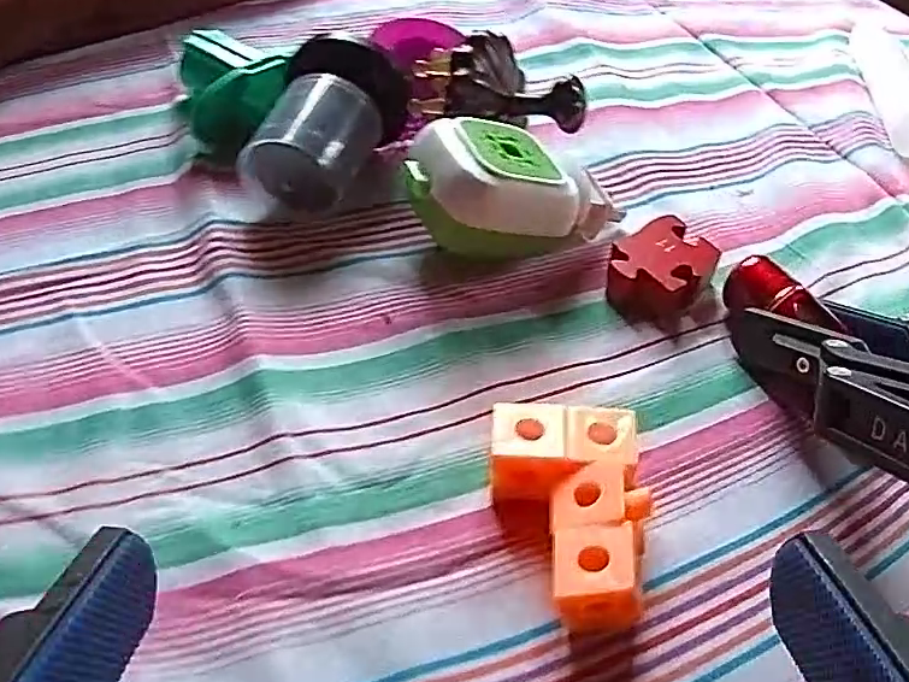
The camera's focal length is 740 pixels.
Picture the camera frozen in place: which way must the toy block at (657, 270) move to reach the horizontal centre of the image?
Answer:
left
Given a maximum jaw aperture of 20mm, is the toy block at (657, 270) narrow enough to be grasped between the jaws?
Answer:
no
